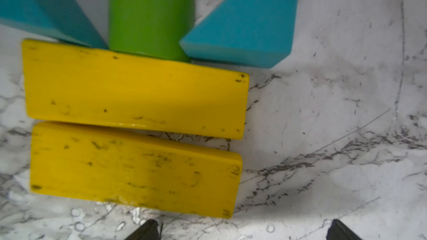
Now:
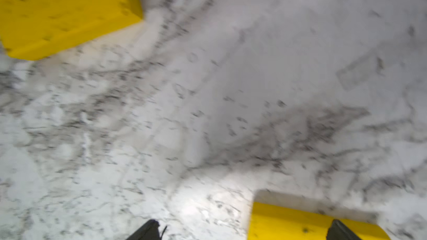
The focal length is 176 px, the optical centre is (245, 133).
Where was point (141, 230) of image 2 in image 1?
on the gripper
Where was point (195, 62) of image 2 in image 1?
[272, 233]
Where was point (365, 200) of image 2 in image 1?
out of view
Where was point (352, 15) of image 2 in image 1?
[411, 233]
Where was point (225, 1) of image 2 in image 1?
[321, 190]
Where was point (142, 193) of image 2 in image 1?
out of view
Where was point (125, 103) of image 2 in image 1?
out of view
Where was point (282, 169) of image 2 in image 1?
out of view
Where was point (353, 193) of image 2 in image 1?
out of view
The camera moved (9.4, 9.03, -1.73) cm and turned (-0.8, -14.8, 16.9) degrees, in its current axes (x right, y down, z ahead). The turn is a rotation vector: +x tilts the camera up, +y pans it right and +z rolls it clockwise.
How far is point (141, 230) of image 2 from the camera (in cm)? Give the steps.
Same point in image 1: it moves with the camera, so can't triangulate
Depth ~ 8.4 cm
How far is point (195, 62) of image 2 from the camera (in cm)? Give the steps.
Same point in image 1: (272, 233)
Lens distortion: small, but non-square pixels can throw off triangulation
Depth ~ 11.8 cm
